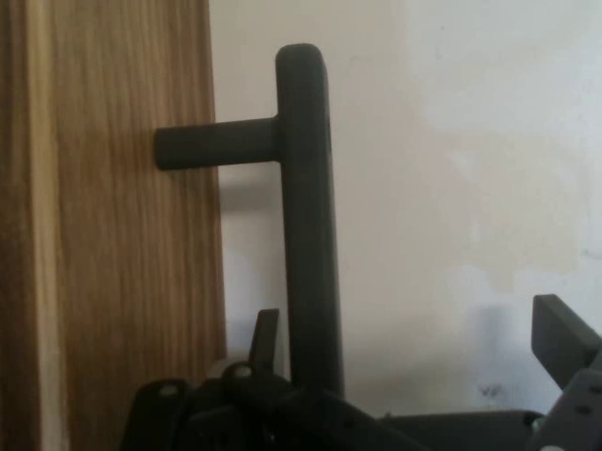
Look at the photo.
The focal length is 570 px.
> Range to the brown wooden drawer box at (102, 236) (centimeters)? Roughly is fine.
15
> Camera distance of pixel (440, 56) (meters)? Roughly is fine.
0.23
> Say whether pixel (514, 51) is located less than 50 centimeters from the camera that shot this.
yes
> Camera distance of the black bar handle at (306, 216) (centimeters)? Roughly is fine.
17
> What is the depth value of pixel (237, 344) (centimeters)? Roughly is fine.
24
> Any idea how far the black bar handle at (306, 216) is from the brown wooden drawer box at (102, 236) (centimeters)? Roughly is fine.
6
